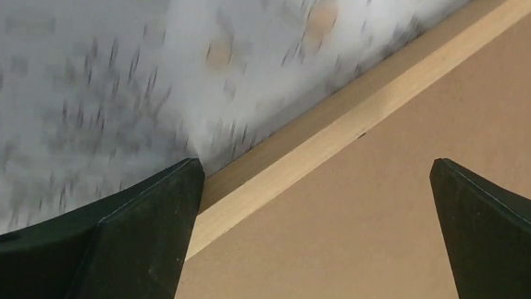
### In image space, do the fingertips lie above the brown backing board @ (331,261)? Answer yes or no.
Yes

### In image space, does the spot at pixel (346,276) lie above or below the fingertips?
Below

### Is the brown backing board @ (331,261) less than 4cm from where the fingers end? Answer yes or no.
No

